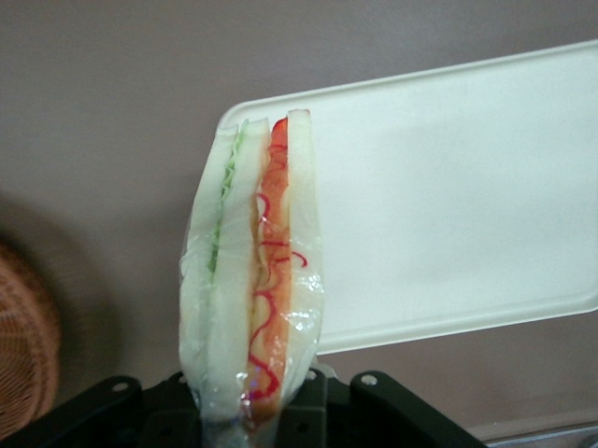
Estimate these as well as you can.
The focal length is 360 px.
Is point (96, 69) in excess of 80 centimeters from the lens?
No.
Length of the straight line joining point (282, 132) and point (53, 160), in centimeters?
They're about 29.6 centimeters apart.
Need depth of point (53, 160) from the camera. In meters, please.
About 0.344 meters from the camera.
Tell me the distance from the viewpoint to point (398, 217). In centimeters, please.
About 36.1 centimeters.
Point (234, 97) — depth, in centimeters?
That's 33.1 centimeters.
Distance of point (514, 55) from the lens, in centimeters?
About 32.2 centimeters.
